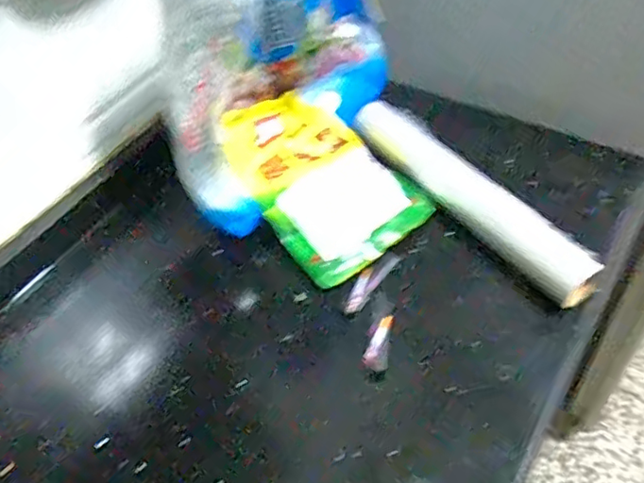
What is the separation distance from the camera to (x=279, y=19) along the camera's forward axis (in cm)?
57.0

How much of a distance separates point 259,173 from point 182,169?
75 mm

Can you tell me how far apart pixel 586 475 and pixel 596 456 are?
0.162 ft

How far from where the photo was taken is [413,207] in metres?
0.596

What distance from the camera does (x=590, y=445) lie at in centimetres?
121.6

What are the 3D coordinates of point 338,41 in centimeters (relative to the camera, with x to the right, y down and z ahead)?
(1.7, -20.4, 60.5)

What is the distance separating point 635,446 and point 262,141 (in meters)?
1.062

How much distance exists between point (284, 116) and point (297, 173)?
0.069 meters

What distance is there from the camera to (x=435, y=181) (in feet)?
1.964

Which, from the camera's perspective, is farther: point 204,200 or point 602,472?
point 602,472

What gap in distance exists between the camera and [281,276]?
574 millimetres

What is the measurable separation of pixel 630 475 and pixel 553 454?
14.6 centimetres

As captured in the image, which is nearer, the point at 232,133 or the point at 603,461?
the point at 232,133

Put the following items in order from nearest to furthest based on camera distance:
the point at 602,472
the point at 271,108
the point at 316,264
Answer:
the point at 316,264 → the point at 271,108 → the point at 602,472

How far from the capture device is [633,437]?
1.228m

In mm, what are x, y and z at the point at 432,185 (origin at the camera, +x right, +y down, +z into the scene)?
(111, -57, 600)

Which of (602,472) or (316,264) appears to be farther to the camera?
(602,472)

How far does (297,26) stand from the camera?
587 millimetres

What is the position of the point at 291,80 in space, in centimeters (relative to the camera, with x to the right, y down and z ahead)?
(-3.2, -17.0, 62.8)

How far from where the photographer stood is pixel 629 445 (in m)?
1.217

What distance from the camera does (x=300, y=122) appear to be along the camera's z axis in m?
0.630

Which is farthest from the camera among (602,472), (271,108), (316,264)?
(602,472)

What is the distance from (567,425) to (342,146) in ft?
3.027
